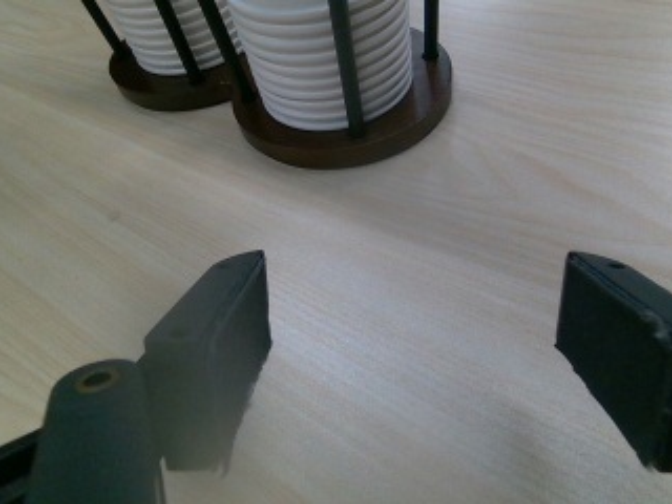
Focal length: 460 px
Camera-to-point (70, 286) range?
18.7cm.
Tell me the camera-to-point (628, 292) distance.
7.3cm.
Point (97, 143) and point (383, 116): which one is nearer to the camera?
Point (383, 116).
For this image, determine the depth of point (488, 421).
12.7cm.
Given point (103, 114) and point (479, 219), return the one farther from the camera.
Point (103, 114).
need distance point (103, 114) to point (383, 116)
16.1cm.
